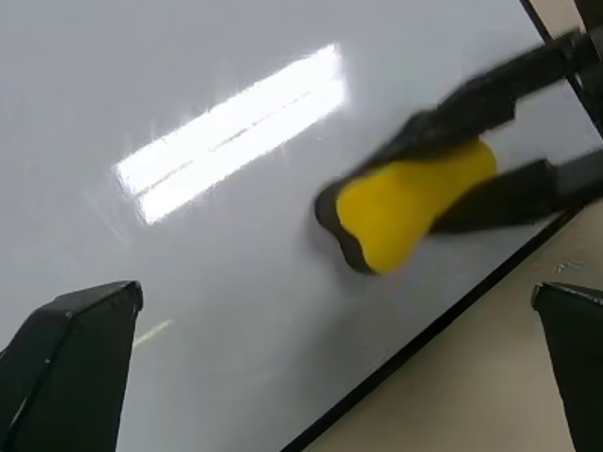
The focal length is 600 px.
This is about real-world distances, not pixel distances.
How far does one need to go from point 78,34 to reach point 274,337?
0.12 m

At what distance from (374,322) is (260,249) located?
0.166 feet

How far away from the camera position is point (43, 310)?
0.08 m

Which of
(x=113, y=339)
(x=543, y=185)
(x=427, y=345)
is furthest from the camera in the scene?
(x=427, y=345)

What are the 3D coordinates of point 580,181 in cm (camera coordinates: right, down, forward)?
(8.3, -1.3, 17.8)

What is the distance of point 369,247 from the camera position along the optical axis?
0.20 meters

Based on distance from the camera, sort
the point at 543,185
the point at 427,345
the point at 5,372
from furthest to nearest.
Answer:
the point at 427,345 > the point at 543,185 > the point at 5,372

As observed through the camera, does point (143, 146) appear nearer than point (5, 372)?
No

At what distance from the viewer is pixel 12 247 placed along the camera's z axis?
173 millimetres

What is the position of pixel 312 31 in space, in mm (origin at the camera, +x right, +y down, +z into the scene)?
(4, -76, 234)

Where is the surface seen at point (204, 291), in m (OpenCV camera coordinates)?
(-0.032, 0.022, 0.195)

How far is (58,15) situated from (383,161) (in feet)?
0.39

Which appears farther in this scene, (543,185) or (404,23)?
(404,23)

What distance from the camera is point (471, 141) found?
0.678ft

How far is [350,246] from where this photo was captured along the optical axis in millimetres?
202

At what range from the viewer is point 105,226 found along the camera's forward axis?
18.6 centimetres

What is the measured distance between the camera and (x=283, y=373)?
0.20 metres

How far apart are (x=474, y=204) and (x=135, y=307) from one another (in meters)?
0.13

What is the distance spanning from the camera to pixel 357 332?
215mm

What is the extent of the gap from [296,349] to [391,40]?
0.13 m

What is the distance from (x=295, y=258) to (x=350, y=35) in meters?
0.10

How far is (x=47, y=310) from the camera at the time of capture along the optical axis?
7.7 cm

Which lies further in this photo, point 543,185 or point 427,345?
point 427,345
